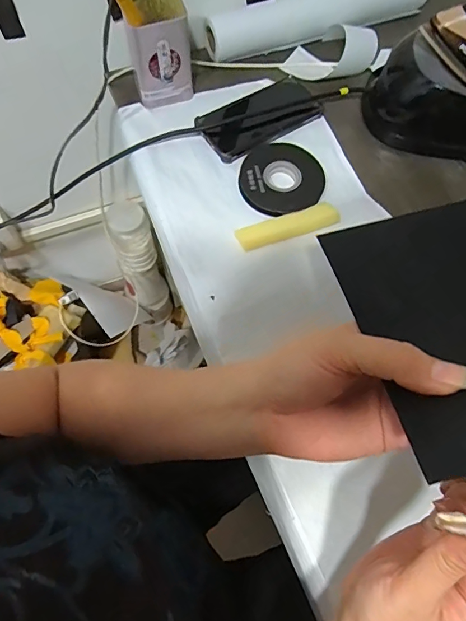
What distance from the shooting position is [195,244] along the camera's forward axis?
507 millimetres

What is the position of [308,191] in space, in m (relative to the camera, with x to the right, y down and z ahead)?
(0.094, -0.148, 0.540)

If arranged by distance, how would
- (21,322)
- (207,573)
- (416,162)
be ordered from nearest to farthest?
(207,573) → (416,162) → (21,322)

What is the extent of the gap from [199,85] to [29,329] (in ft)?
1.911

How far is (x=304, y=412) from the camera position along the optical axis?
239mm

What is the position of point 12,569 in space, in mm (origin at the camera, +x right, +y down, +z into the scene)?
(-104, 123, 209)

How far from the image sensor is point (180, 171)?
560mm

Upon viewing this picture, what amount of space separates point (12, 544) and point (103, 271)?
0.937 metres

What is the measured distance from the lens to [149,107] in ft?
1.978

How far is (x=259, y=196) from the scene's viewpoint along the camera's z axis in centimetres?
54.0

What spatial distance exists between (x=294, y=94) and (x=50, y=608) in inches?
23.93

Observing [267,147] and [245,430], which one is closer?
[245,430]

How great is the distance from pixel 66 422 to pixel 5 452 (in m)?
0.092

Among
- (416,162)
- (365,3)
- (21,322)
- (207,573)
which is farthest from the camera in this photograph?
(21,322)

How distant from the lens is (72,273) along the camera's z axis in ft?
3.526

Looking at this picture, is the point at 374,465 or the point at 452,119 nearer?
the point at 374,465

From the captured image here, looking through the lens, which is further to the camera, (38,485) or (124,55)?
(124,55)

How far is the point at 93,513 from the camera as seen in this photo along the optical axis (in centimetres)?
26.5

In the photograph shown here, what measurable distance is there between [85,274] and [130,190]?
303 millimetres

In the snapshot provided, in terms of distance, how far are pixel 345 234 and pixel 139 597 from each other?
298 millimetres

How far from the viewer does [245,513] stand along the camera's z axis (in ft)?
1.945

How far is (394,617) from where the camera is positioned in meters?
0.236

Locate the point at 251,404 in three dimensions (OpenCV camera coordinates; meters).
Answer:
(0.011, 0.054, 0.252)
